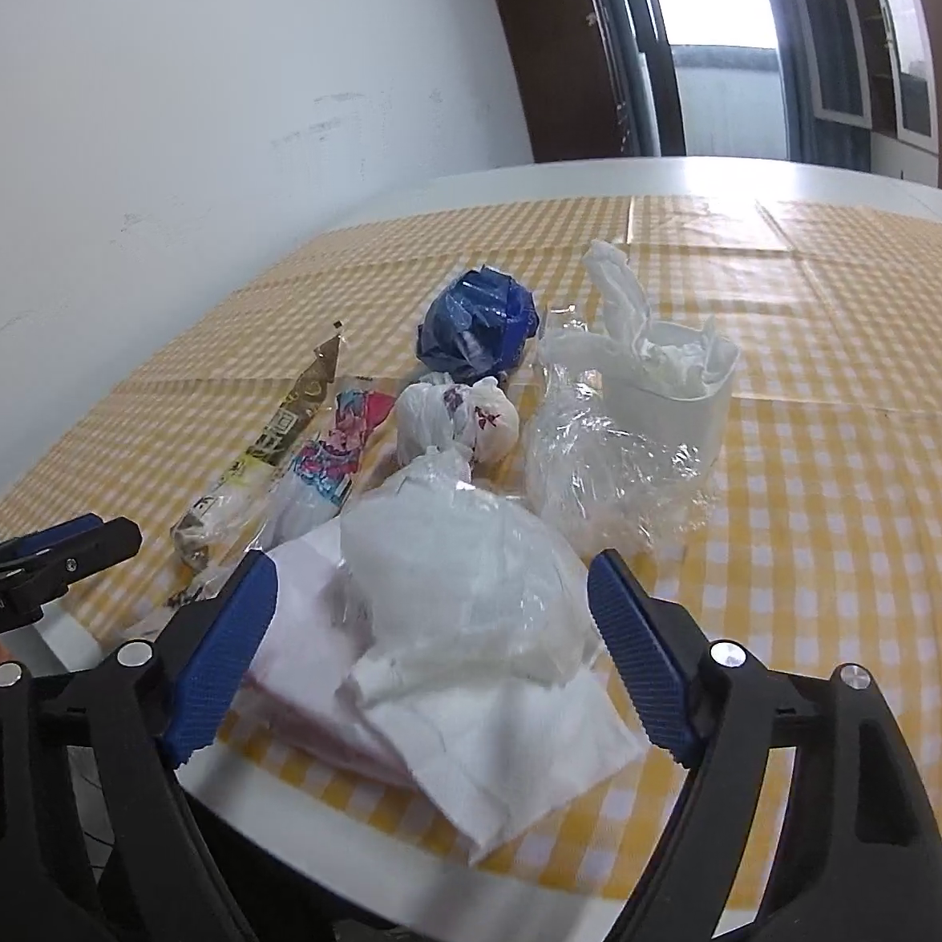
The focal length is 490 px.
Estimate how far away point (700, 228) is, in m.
0.474
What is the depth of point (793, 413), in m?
0.228
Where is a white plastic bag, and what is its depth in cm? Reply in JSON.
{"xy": [464, 584], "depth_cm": 13.5}
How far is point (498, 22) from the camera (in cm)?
163.5
